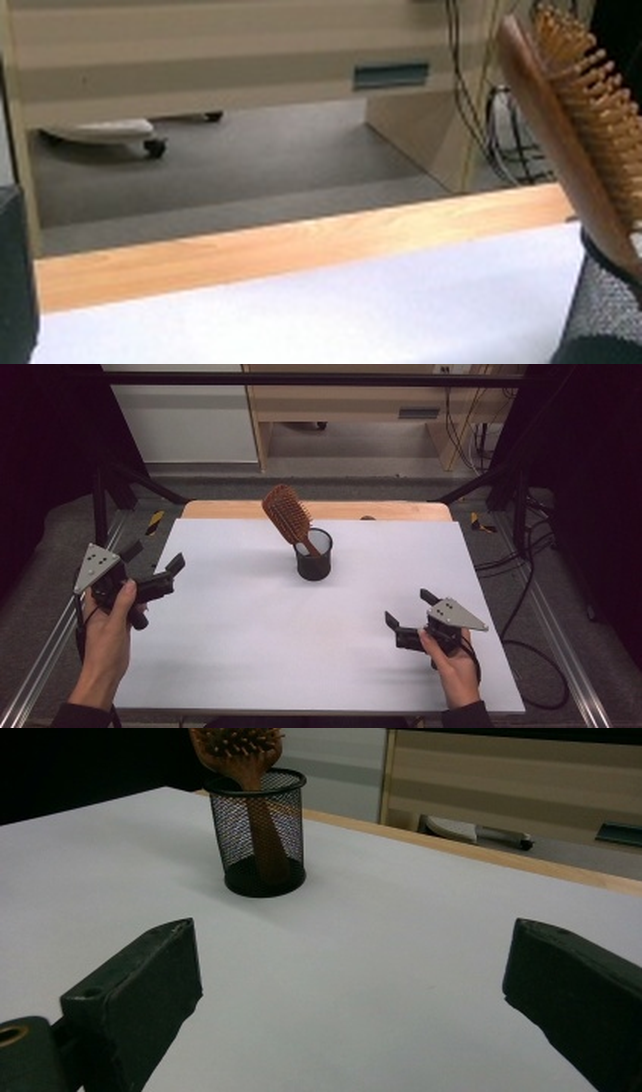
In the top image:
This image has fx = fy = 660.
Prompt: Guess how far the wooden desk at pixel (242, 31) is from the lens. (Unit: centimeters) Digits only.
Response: 147

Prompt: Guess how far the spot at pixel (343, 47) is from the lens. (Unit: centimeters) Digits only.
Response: 159

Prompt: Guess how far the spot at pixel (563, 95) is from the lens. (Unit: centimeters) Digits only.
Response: 29

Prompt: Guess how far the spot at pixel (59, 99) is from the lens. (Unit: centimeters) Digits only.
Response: 138

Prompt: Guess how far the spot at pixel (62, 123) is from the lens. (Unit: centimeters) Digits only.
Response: 141

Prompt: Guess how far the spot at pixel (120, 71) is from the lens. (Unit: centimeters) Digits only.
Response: 140

